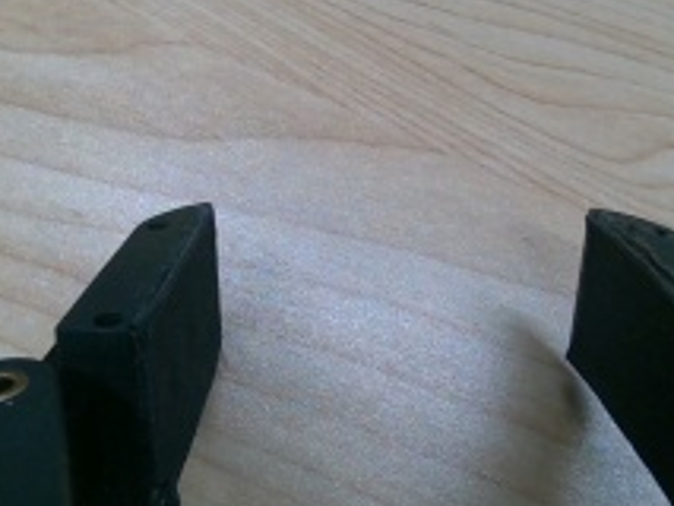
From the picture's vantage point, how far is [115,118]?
0.415ft

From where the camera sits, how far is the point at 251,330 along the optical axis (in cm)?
10.9

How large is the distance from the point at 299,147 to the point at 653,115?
2.85 inches

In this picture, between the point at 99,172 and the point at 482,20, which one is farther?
the point at 482,20

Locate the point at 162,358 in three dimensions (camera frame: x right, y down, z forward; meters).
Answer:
(-0.018, 0.011, 0.070)

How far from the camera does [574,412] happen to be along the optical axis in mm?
107

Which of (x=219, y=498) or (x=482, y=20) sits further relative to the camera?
(x=482, y=20)

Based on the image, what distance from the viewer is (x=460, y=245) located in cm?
11.9

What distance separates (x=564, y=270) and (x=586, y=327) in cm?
2.5

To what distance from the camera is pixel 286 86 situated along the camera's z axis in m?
0.133

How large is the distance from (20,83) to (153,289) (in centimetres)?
7.9

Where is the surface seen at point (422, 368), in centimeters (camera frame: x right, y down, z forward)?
(1.3, 1.8, 10.8)

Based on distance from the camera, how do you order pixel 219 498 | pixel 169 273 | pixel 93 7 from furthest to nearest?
pixel 93 7 > pixel 219 498 > pixel 169 273

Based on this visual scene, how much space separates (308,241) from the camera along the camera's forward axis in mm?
117

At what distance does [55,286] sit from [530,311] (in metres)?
0.077

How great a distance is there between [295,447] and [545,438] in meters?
0.038

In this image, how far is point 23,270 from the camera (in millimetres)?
111

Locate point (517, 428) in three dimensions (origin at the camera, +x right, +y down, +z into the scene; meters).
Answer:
(0.027, 0.027, 0.105)

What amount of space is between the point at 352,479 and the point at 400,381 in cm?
1.7

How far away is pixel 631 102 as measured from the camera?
5.45 inches

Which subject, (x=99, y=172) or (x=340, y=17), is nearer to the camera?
(x=99, y=172)

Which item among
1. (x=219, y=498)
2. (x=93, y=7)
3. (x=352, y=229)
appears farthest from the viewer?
(x=93, y=7)

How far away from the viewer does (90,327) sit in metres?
0.065
